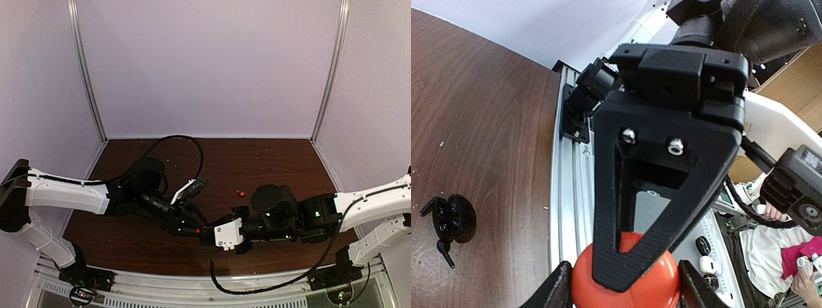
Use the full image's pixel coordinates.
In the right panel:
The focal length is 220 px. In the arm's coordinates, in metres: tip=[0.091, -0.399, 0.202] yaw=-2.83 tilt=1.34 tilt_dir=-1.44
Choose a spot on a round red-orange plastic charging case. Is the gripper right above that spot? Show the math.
Round red-orange plastic charging case: at (658, 292)
Where the gripper would land: (624, 272)
Gap right in the image ~ 0.005 m
Gap up in the image ~ -0.013 m
Image right, in the arm's axes = (cos(yaw), sin(yaw)) = (cos(-2.83), sin(-2.83)) = (-0.952, -0.307)
Image up, in the arm's axes = (-sin(yaw), cos(yaw)) = (0.307, -0.952)
Move = gap right * image right + gap up * image up = 0.005 * (-0.952, -0.307) + (-0.013) * (0.307, -0.952) = (-0.009, 0.011) m
New position = tip + move = (0.091, -0.399) + (-0.009, 0.011) = (0.082, -0.388) m
Distance to move = sqrt((-0.009)**2 + 0.011**2) = 0.014 m
Lined up (within 0.02 m)? 0.014 < 0.02, so yes
